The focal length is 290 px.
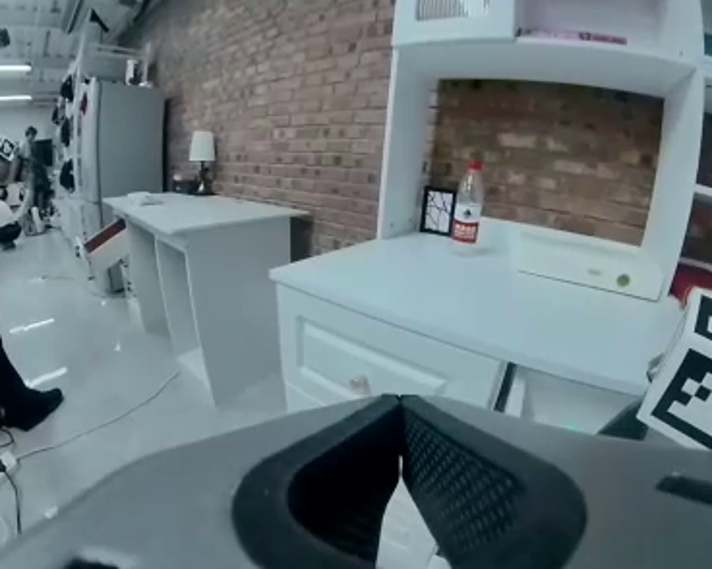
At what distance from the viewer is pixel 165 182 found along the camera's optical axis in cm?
217.6

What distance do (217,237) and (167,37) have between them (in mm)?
2344

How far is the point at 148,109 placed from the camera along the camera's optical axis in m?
1.773

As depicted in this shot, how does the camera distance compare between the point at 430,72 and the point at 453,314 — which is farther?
the point at 430,72

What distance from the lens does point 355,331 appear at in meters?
0.446

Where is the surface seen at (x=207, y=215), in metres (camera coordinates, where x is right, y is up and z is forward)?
(-0.592, 0.261, 1.094)

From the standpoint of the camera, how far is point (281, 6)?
3.578 ft

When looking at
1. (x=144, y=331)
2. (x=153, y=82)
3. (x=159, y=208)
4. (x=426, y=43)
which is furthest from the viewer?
(x=153, y=82)

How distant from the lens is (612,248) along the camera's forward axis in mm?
566

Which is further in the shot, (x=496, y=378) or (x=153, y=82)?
(x=153, y=82)

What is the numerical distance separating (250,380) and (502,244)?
1183mm

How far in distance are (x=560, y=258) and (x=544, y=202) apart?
34.3cm

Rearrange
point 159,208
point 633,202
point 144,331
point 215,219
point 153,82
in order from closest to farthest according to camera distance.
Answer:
point 633,202, point 215,219, point 159,208, point 144,331, point 153,82

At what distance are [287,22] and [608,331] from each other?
5.611ft

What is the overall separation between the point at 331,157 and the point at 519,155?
751 millimetres

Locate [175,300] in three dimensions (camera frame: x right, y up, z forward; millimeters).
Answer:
(-782, -82, 1190)

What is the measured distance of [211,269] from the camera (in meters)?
1.004

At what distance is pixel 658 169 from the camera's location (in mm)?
476

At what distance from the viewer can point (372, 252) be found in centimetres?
67.4

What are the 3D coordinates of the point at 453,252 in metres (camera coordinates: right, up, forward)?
(0.248, 0.080, 0.711)

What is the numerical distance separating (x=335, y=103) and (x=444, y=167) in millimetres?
556

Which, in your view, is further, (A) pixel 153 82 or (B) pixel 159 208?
(A) pixel 153 82

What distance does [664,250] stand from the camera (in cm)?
42.4
